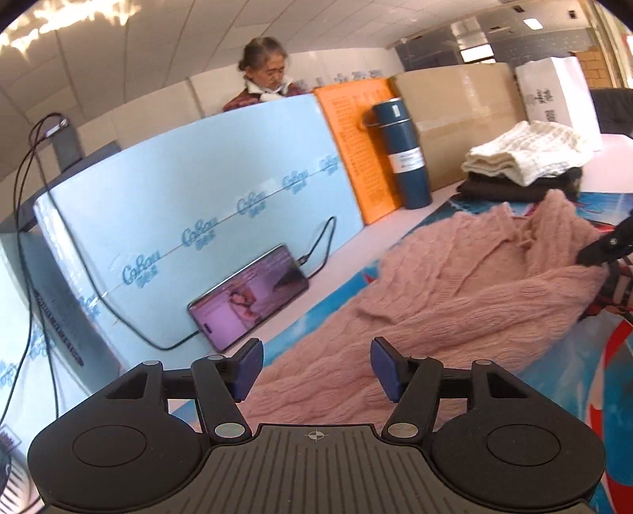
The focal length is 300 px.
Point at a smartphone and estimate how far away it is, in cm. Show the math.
Pixel: (249, 301)
Opposite edges: (233, 274), (264, 320)
Size in the image = √((264 − 233)² + (320 − 274)²) = 55 px
Real size ≈ 7.2 cm
Distance = focal length × real size ÷ size in the image = 300 × 7.2 ÷ 55 = 39.3 cm
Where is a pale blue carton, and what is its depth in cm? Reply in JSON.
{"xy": [190, 206], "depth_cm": 33.3}
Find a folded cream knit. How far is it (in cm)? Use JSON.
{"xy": [530, 152], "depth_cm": 33.9}
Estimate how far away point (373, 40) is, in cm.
412.7
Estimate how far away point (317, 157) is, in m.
0.473
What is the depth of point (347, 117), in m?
0.508
